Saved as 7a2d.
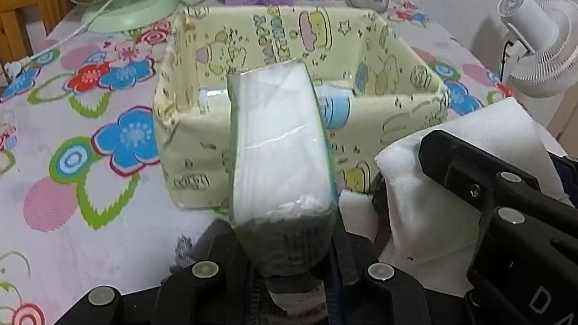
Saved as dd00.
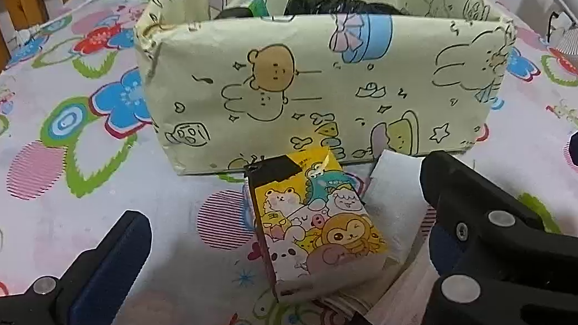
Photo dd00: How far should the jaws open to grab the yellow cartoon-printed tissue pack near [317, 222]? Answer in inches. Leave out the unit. 1.9
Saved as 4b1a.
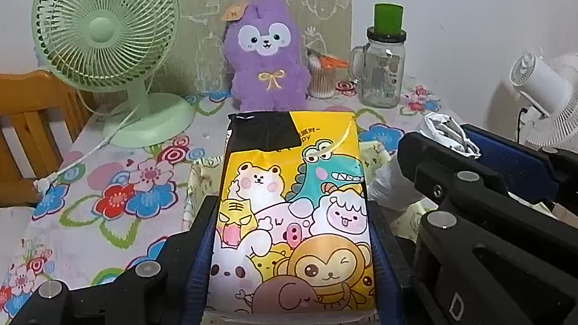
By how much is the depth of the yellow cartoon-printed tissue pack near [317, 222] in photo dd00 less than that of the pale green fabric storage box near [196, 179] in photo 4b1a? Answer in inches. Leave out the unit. 6.4
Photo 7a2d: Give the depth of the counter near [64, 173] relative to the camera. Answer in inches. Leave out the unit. 9.9
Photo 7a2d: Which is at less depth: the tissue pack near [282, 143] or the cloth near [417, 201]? tissue pack
